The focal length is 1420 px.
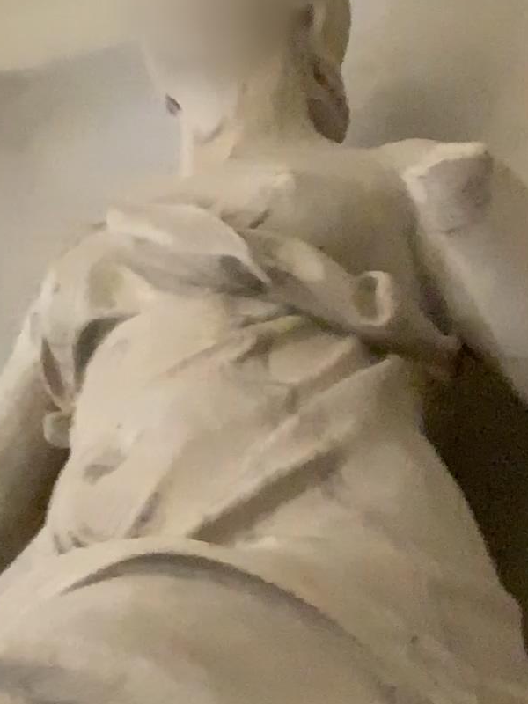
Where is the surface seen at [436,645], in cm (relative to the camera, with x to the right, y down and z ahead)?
(17, 29, 143)

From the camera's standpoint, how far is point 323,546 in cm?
153

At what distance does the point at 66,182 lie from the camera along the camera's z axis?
11.7ft

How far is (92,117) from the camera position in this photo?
3.70 metres

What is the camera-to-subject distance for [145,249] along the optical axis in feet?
6.87

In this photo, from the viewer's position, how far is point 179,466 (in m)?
1.75

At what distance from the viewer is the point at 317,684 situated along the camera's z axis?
1225 millimetres

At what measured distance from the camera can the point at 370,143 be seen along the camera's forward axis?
297cm

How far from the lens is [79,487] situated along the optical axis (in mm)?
1818

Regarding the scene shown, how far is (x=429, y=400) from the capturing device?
7.93 ft
